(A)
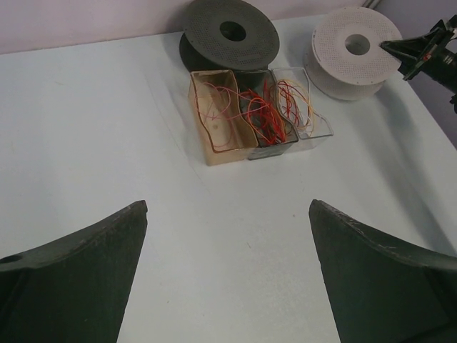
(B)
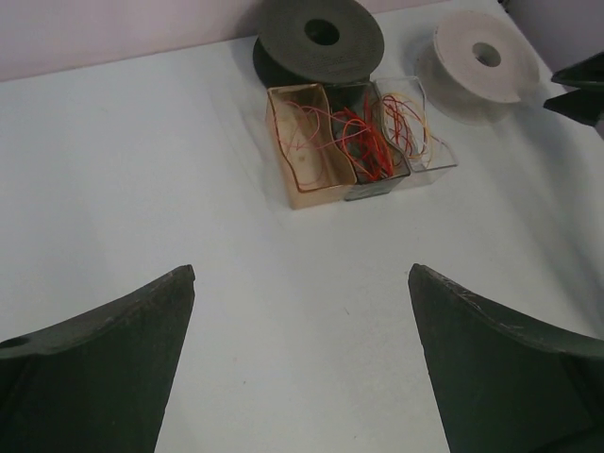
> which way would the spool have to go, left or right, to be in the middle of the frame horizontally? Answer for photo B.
Left.
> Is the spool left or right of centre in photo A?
Right.
